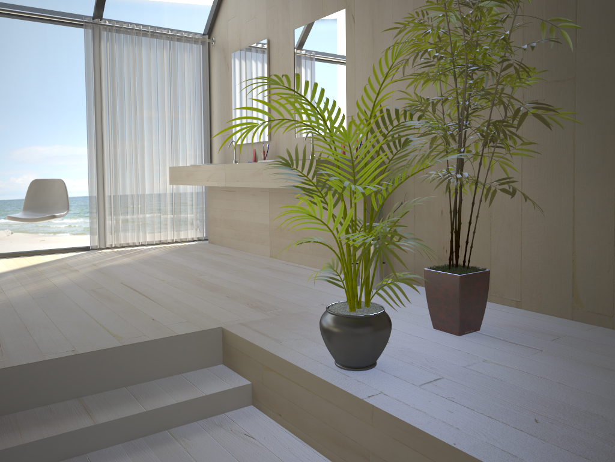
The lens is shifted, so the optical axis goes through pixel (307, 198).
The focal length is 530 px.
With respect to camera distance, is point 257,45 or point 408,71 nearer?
point 408,71

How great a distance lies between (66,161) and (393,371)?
14026mm

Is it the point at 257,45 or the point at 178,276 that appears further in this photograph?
the point at 257,45

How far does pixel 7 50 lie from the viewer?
13.4m

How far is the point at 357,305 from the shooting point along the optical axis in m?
1.90

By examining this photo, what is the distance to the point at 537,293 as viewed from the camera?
2.61 meters

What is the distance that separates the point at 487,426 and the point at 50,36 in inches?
594

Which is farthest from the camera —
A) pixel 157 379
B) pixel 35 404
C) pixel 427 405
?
pixel 157 379

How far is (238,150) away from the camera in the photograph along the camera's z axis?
16.7 ft

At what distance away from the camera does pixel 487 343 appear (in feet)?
7.02

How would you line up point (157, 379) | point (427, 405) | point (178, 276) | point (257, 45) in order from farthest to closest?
point (257, 45), point (178, 276), point (157, 379), point (427, 405)

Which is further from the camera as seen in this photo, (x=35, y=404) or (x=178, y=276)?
(x=178, y=276)

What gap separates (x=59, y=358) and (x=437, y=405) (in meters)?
1.40

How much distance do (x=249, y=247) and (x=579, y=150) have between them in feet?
9.69

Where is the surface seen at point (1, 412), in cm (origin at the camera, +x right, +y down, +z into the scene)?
(-110, 77, 192)

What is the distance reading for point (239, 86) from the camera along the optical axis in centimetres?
498

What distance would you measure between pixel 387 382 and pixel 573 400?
0.56 meters

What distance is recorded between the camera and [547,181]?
254 centimetres

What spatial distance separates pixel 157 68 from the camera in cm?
517

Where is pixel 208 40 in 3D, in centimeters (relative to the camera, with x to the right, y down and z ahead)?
(-101, -161, 540)

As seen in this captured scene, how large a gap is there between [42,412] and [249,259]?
8.05 feet

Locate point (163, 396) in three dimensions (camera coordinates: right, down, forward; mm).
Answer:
(-564, 769, 2077)

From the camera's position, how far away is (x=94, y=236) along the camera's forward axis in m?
4.84
